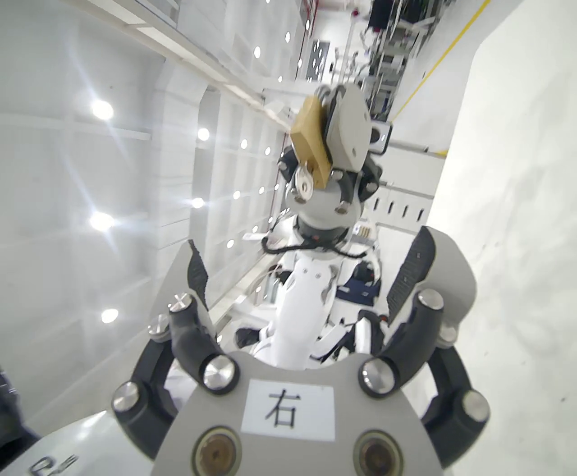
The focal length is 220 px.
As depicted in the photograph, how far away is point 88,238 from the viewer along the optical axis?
3.342 m

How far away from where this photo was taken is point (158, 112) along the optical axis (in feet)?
12.352

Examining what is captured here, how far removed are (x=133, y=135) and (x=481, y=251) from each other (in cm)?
477.9

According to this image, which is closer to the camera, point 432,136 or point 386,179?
point 386,179

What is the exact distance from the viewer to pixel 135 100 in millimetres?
3464

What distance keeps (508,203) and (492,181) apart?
0.050m

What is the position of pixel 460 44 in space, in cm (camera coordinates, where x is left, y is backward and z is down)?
(-186.1, -222.3, -198.8)

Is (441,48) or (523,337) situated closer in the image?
(523,337)

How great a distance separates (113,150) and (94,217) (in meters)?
1.170

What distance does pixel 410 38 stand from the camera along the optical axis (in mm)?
3788

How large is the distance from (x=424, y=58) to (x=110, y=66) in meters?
5.148

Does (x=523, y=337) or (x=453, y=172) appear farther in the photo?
(x=453, y=172)

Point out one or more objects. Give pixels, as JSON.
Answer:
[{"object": "lock", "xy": [308, 134]}, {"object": "silver key", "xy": [304, 184]}]

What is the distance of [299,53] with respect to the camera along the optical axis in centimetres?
626.6

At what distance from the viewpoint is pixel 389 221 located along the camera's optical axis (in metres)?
1.951

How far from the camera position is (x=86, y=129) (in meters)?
2.972

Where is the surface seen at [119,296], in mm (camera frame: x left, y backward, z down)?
(3414, -3978, 1446)

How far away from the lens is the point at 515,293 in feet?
0.682
